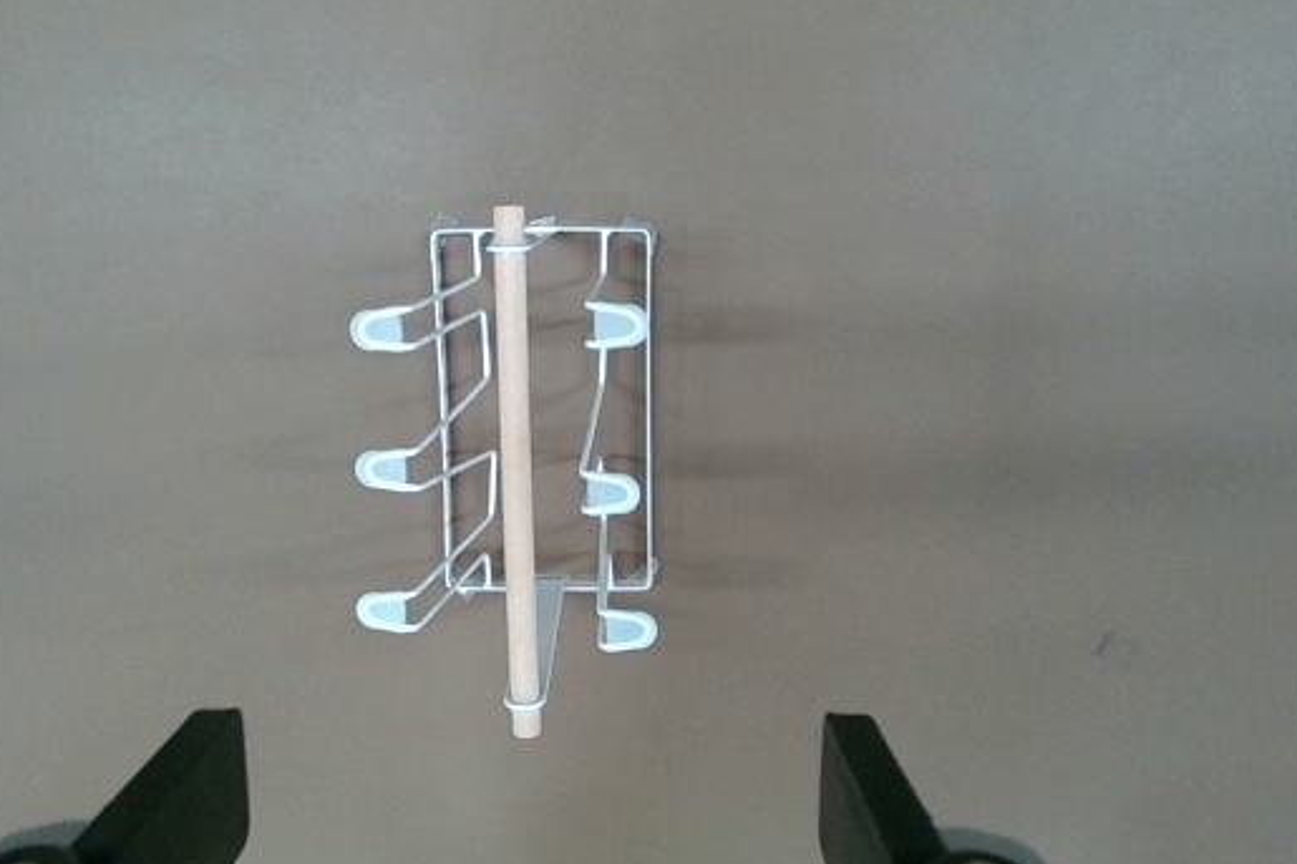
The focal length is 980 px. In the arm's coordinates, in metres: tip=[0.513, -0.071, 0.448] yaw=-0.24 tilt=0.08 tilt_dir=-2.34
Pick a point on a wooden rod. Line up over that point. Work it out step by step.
Wooden rod: at (512, 217)
Where the gripper would land: (607, 390)
Error right in the image ≈ -0.035 m
Error up in the image ≈ 0.101 m
Image right, in the arm's axes = (cos(yaw), sin(yaw)) = (cos(-0.24), sin(-0.24)) = (0.971, -0.238)
Image up, in the arm's axes = (-sin(yaw), cos(yaw)) = (0.238, 0.971)
Move = error right * image right + error up * image up = -0.035 * (0.971, -0.238) + 0.101 * (0.238, 0.971) = (-0.010, 0.106) m
Target = tip + move = (0.513, -0.071) + (-0.010, 0.106) = (0.503, 0.035) m
Length of the move = sqrt((-0.010)^2 + 0.106^2) = 0.106 m
Lined up to begin with (within 0.02 m)? 0.106 >= 0.02, so no
